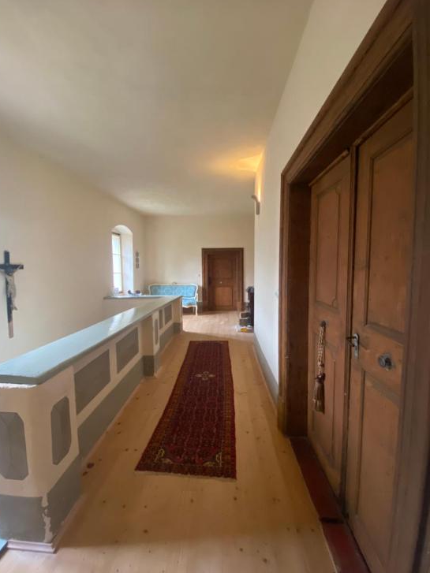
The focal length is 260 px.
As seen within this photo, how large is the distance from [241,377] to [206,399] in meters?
0.66

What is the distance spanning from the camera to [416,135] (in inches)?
22.8

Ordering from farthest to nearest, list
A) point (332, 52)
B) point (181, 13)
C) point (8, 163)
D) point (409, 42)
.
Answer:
point (8, 163)
point (181, 13)
point (332, 52)
point (409, 42)

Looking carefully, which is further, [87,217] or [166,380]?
[87,217]

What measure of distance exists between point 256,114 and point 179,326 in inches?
146

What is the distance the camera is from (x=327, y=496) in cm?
150

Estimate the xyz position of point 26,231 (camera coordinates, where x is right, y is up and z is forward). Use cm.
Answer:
(-234, 69, 323)

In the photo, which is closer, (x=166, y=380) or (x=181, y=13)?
(x=181, y=13)

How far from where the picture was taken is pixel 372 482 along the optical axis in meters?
1.13

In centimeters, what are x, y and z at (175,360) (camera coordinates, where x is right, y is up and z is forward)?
(-55, -104, 367)

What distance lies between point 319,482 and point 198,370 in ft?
6.34

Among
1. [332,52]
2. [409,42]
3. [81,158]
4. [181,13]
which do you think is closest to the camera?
[409,42]

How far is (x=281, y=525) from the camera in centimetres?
136

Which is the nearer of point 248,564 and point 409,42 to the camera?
point 409,42

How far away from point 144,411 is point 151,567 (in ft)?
4.16

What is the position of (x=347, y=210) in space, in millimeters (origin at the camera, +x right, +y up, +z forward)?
(684, 396, 1336)

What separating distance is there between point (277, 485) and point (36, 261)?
3.61 metres

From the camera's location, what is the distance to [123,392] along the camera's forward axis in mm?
2450

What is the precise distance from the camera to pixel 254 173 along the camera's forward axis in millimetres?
4044

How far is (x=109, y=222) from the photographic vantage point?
5.54 meters

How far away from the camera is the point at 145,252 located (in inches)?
305

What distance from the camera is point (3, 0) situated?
1360 mm

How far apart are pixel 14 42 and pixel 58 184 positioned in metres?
2.42
